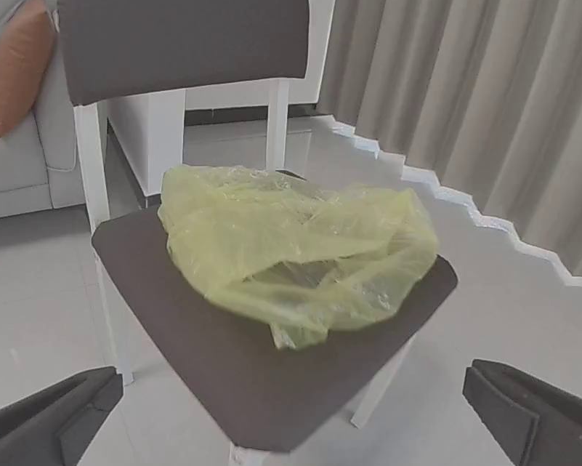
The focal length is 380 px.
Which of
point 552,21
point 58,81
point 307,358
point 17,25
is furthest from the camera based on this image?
point 552,21

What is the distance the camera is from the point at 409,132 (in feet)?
5.932

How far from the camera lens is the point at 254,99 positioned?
1.994m

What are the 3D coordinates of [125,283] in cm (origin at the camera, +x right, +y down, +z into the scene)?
(-19.1, 6.2, 41.5)

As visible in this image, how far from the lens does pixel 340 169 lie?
1776 millimetres

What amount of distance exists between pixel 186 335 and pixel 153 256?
0.130m

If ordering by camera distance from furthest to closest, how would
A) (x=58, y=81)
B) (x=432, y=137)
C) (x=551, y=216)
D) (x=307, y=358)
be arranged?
(x=432, y=137) → (x=551, y=216) → (x=58, y=81) → (x=307, y=358)

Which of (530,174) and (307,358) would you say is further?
(530,174)

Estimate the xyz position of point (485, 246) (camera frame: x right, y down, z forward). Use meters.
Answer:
(0.769, 0.065, 1.408)

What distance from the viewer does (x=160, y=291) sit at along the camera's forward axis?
15.98 inches

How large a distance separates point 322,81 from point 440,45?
0.874m

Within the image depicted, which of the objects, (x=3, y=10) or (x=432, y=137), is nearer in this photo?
(x=3, y=10)

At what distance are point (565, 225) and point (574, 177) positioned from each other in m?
0.197

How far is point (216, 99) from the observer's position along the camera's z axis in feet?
6.119

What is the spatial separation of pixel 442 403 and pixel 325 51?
76.58 inches

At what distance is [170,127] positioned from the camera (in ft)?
3.674

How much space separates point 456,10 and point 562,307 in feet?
4.090

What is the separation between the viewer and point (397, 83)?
1762 millimetres

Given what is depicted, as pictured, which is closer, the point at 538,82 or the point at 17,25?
the point at 17,25

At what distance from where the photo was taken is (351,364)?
14.43 inches

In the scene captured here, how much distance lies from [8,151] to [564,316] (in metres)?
1.752

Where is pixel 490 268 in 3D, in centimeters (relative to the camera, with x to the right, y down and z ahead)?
(72.7, 14.3, 128.9)

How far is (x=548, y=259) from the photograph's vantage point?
1384mm
